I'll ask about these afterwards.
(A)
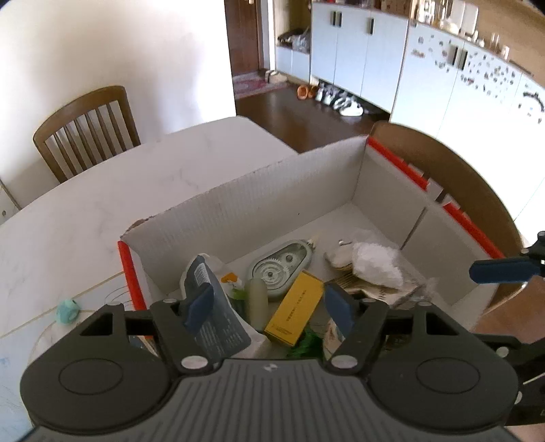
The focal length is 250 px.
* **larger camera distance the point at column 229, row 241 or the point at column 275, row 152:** the point at column 275, row 152
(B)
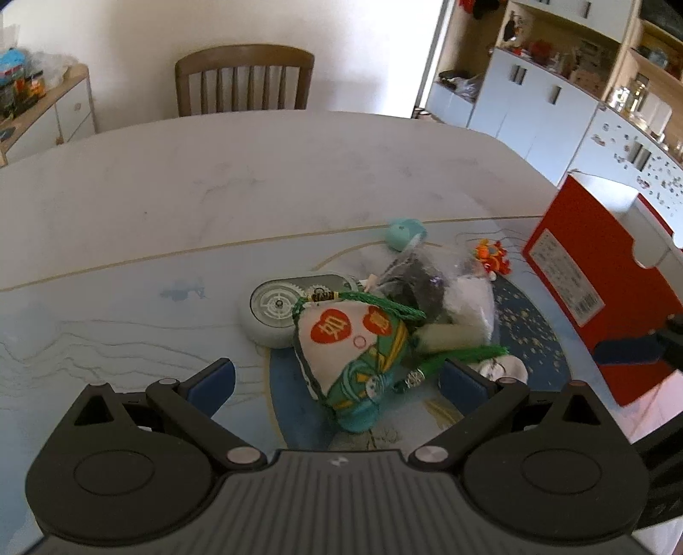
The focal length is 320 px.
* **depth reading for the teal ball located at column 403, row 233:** 26cm
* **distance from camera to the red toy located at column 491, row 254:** 28cm
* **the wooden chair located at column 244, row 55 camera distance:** 78cm
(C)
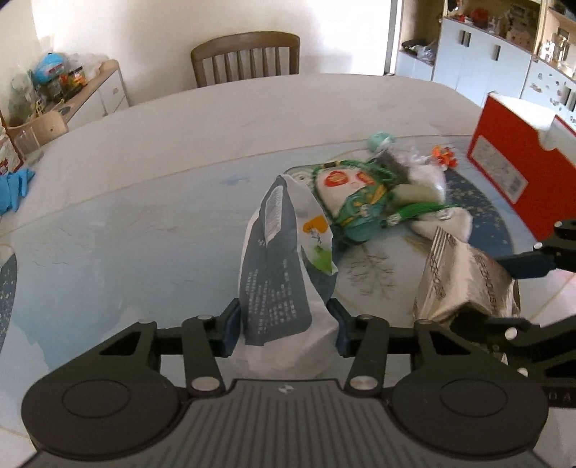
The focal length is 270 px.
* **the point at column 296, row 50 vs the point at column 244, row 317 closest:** the point at column 244, row 317
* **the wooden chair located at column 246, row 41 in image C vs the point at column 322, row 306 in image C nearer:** the point at column 322, row 306 in image C
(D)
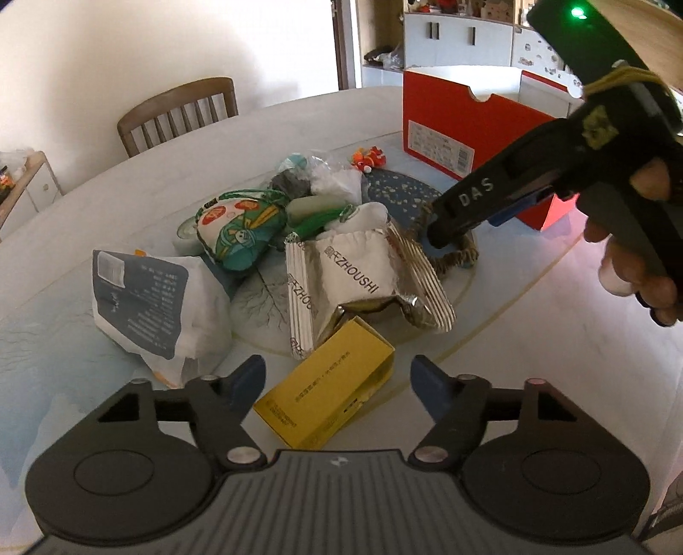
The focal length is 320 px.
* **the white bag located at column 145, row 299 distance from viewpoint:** 17cm
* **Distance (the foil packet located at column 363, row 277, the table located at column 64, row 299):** 31cm
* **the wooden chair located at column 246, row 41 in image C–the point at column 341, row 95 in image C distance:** 74cm
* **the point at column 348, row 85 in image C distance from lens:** 47cm
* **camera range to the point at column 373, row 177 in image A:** 28cm
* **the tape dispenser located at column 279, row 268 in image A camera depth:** 27cm
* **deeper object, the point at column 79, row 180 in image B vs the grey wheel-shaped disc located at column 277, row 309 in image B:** the point at column 79, row 180 in image B
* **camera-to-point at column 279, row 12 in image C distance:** 85cm
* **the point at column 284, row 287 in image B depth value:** 21cm
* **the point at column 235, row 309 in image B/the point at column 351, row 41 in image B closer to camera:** the point at column 235, row 309 in image B
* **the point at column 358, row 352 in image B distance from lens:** 16cm
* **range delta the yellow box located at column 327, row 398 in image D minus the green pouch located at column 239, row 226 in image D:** -8cm
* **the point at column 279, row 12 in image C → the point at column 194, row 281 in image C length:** 119cm
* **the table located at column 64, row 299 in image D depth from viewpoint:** 24cm
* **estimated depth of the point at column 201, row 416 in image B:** 8cm
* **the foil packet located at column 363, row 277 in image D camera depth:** 18cm
